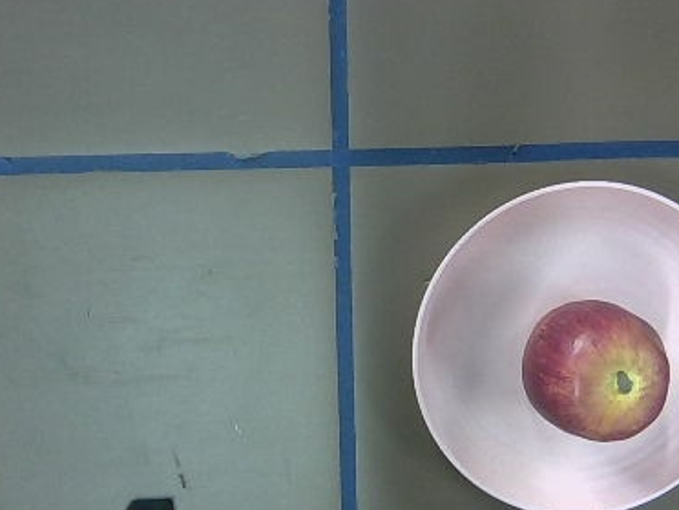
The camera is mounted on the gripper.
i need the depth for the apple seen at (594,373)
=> Roughly 43.7 centimetres from the viewpoint.
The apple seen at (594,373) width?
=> It measures about 7.6 centimetres.
